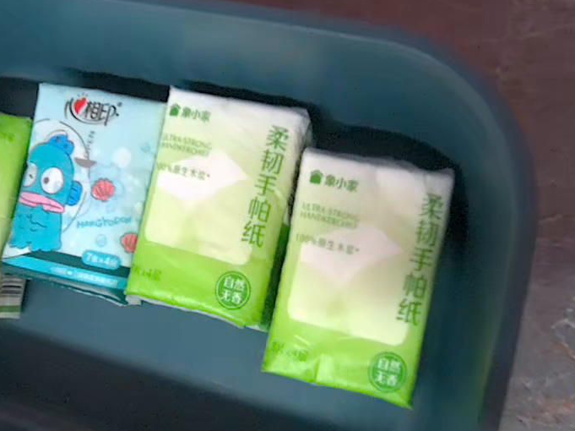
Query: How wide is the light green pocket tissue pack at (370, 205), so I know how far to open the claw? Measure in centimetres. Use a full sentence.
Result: Width-wise, the light green pocket tissue pack at (370, 205) comes in at 5.0 centimetres.
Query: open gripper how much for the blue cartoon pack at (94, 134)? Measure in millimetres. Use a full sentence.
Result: The blue cartoon pack at (94, 134) measures 48 millimetres across.
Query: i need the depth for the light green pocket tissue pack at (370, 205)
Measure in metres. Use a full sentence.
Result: The light green pocket tissue pack at (370, 205) has a depth from the camera of 0.191 metres.
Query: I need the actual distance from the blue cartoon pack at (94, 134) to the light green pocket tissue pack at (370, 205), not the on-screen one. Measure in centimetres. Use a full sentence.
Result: The estimated distance from the light green pocket tissue pack at (370, 205) to the blue cartoon pack at (94, 134) is 10.5 centimetres.
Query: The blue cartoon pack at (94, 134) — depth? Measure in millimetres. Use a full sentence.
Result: Relative to the camera, the blue cartoon pack at (94, 134) sits at a depth of 213 millimetres.
